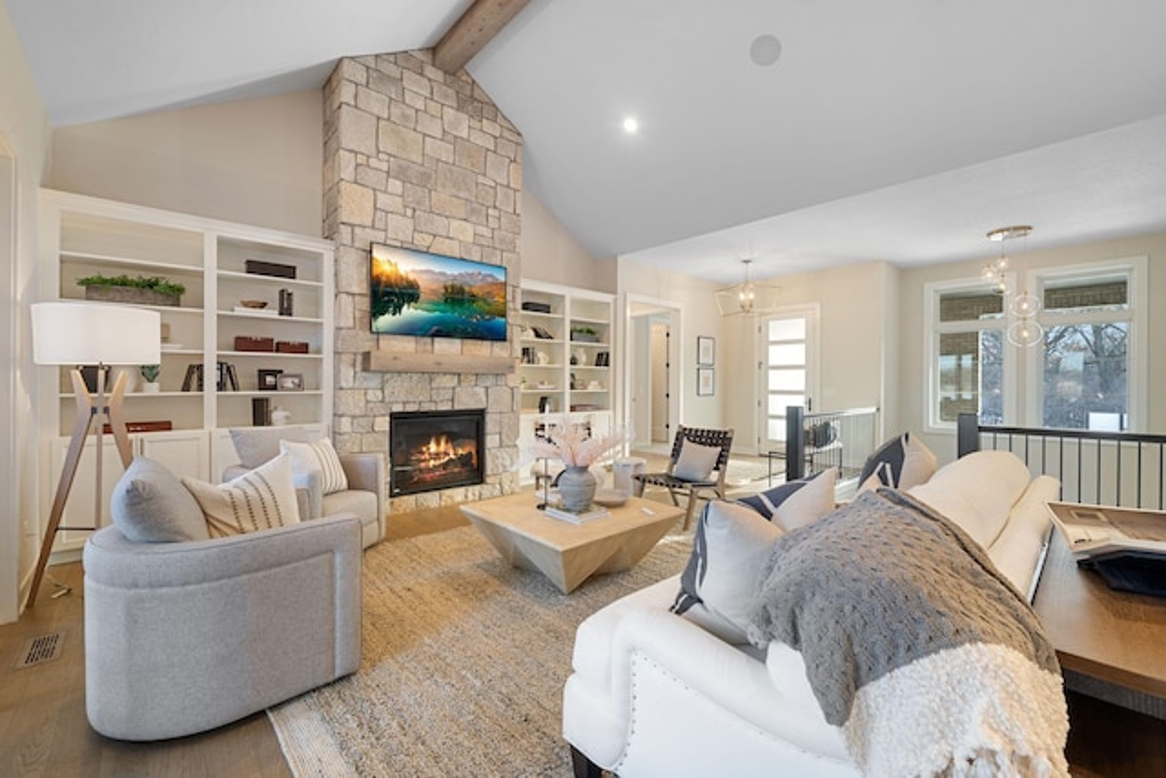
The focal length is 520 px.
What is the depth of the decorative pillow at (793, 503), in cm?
150.4
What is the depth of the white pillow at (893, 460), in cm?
229.5
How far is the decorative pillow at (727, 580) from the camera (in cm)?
121.7
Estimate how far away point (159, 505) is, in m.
1.620
